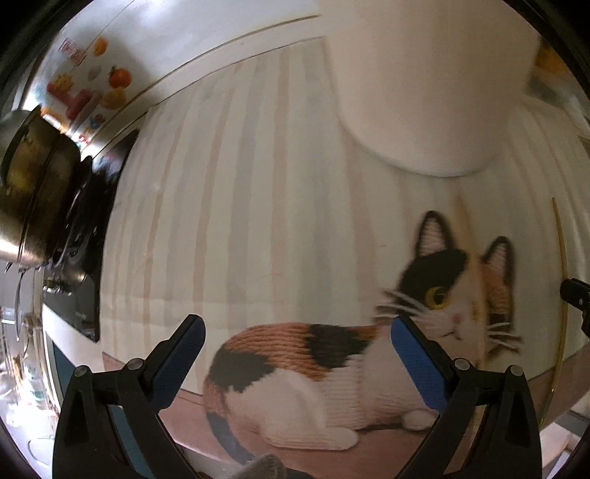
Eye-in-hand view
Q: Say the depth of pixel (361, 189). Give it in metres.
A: 0.171 metres.
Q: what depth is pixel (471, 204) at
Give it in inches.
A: 5.6 inches.
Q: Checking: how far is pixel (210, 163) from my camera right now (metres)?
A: 0.223 metres.
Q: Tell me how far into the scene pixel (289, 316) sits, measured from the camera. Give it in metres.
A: 0.165 metres.
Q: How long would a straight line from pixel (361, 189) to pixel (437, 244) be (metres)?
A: 0.074 metres.
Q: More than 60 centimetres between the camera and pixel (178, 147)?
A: No.
